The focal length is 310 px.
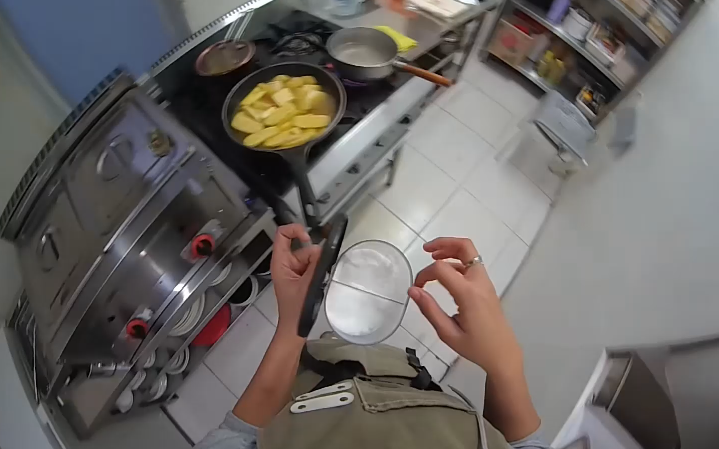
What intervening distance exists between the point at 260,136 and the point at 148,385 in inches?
39.54

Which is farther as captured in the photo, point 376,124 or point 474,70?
point 474,70

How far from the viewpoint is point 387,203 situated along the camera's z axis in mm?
1588

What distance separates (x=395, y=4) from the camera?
1232 mm

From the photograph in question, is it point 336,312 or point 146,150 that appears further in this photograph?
point 146,150

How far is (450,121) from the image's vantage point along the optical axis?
5.901 feet

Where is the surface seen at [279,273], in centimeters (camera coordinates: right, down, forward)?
(-9.0, 5.4, 33.3)

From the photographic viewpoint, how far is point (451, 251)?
11.94 inches

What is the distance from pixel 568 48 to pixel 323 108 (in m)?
2.020

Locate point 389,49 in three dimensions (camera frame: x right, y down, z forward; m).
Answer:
(0.086, -0.506, 0.780)

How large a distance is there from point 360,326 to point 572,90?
2595 mm

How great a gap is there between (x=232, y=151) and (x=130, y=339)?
55.3 centimetres

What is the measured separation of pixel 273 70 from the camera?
72.1 cm

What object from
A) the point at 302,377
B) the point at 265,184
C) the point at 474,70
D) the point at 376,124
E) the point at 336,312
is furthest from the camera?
the point at 474,70

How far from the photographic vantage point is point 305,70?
0.727m

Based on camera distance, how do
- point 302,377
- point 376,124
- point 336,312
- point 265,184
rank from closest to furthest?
point 336,312
point 302,377
point 265,184
point 376,124

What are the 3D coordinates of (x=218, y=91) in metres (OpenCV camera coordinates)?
(-0.432, -0.415, 0.814)

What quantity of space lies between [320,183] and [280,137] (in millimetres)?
157

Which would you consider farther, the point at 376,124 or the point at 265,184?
the point at 376,124

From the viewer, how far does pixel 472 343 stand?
0.253 meters

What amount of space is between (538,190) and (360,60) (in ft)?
4.819

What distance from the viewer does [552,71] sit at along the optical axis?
1.732 m

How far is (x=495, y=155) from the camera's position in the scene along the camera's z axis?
1.735 m
